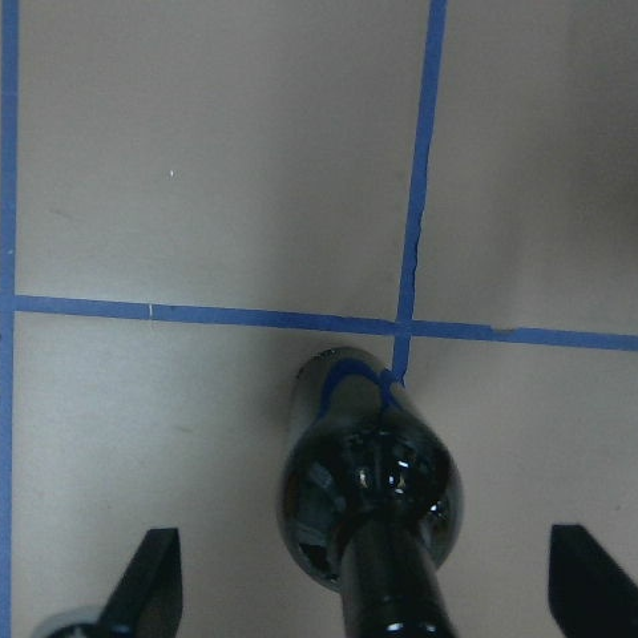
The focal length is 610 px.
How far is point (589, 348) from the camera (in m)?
0.384
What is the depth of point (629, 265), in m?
0.377
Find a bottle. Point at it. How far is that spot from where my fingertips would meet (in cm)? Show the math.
Where the fingertips would meet: at (360, 542), depth: about 16.0 cm
Bottle: at (370, 504), depth: about 20.5 cm
Ahead = object depth - fingertip depth = 20.5 - 16.0 = 4.5 cm
Right of the fingertips: about 0.6 cm
Down from the fingertips: about 0.4 cm
Straight-line distance = sqrt(ahead^2 + right^2 + down^2) = sqrt(4.5^2 + 0.6^2 + 0.4^2) = 4.6 cm
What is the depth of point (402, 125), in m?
0.362
